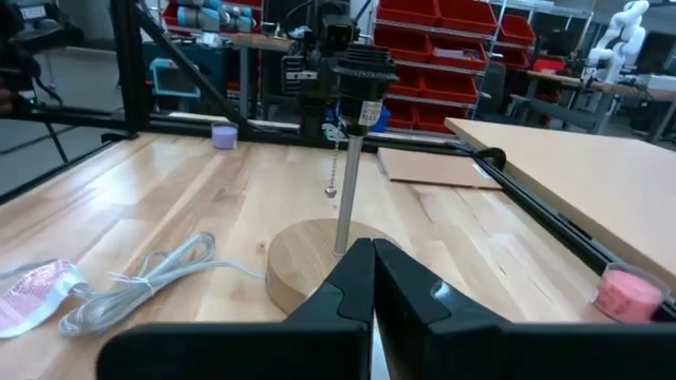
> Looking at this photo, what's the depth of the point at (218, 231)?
I'd estimate 406 mm.
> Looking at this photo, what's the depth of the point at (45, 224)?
I'd estimate 379 mm.
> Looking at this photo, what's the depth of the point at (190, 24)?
I'd estimate 2423 mm.
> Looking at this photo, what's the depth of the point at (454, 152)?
I'd estimate 776 mm.
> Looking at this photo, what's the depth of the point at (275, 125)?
I'd estimate 832 mm.
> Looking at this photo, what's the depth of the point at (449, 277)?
I'd estimate 376 mm.
